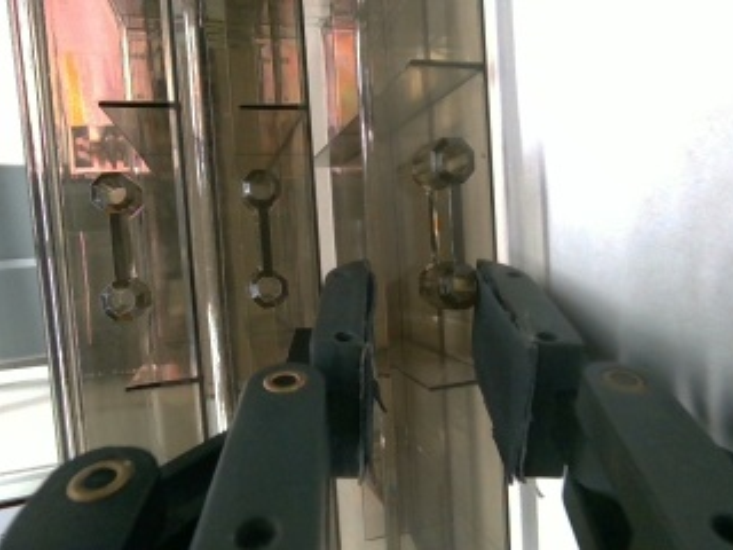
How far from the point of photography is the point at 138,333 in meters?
0.12

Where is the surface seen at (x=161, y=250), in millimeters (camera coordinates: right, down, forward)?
(-52, -6, 126)

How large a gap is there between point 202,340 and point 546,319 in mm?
89

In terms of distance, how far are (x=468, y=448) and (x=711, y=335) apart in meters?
0.05

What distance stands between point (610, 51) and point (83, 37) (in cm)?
11.7

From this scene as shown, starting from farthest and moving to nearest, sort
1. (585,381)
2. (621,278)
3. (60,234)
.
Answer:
(60,234) → (621,278) → (585,381)

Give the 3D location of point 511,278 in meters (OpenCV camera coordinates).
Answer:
(0.027, 0.001, 0.092)

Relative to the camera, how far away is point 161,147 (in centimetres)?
12.5

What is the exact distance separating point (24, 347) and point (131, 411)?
2.07 m

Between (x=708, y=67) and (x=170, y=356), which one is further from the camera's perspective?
(x=170, y=356)

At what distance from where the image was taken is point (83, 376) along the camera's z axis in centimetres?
12.2

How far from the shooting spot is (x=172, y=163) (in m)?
0.13

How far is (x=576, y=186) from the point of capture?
9.3 centimetres

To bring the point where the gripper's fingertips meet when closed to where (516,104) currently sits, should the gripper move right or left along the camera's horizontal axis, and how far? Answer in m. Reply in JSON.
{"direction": "right", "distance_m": 0.020}

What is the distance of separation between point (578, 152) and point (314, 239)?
6.9cm

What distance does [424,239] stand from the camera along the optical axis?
10.0 centimetres

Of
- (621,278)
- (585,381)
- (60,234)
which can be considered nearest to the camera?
(585,381)

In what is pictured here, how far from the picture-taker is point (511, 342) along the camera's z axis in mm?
75

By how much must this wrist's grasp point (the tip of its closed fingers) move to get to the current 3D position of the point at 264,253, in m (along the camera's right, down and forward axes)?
(-0.037, -0.013, 0.017)

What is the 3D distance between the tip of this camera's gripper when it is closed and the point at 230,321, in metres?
0.05

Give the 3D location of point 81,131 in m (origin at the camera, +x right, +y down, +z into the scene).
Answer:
(-0.069, -0.034, 0.120)

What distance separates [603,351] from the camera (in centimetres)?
8.9

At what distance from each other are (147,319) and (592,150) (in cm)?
10.8

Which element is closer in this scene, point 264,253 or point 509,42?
point 509,42

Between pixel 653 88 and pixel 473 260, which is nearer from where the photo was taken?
pixel 653 88

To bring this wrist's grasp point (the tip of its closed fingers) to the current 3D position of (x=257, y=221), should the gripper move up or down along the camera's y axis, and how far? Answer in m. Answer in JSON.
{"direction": "up", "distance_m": 0.022}

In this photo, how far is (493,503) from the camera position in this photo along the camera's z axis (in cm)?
10.2
